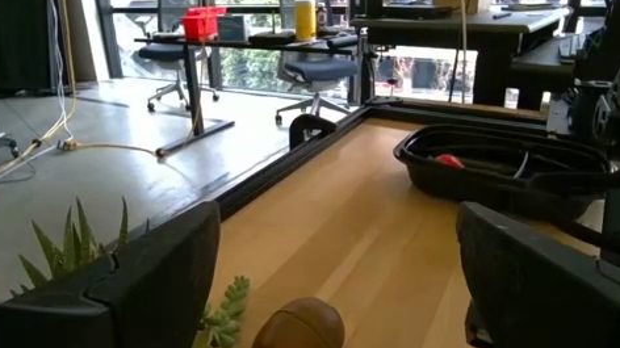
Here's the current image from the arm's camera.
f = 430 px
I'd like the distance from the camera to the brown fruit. 258 millimetres
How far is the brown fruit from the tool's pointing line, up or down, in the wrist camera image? down by 142 millimetres
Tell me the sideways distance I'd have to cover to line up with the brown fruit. left by 13 millimetres
